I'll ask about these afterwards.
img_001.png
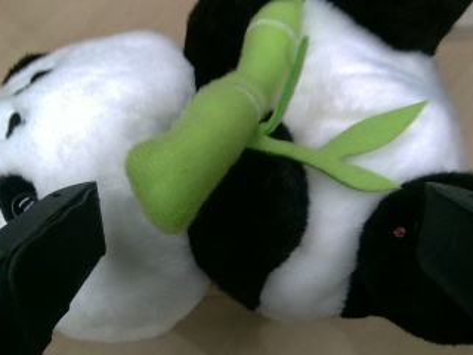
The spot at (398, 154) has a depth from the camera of 10 cm.
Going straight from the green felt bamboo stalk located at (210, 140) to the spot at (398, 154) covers 6 cm.
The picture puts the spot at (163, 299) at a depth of 11 cm.
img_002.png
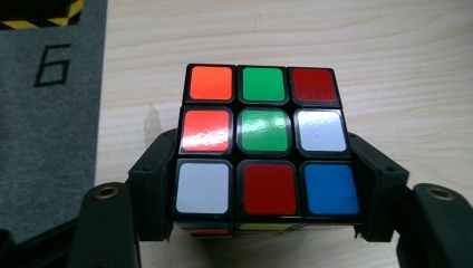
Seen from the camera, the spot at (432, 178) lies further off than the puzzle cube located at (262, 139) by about 5 cm.
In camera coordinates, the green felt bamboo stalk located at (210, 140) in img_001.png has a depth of 7 cm.
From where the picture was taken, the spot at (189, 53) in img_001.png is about 13 cm away.
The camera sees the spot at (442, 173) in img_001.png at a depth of 9 cm.
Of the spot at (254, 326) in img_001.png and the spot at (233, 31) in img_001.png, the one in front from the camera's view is the spot at (233, 31) in img_001.png.
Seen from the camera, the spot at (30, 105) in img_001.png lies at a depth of 10 cm.
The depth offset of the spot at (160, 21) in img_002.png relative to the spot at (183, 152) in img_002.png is 10 cm.
